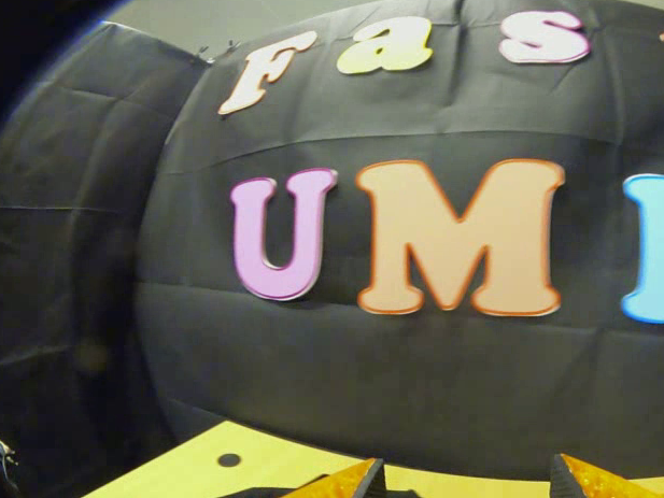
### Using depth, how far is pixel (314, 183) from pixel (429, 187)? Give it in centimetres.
24.6 centimeters.

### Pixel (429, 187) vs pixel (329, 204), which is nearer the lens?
Pixel (429, 187).

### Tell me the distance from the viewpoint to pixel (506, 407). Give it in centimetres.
50.0 centimeters.

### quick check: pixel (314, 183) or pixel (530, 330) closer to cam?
Pixel (530, 330).

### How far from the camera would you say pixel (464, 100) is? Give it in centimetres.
64.0 centimeters.

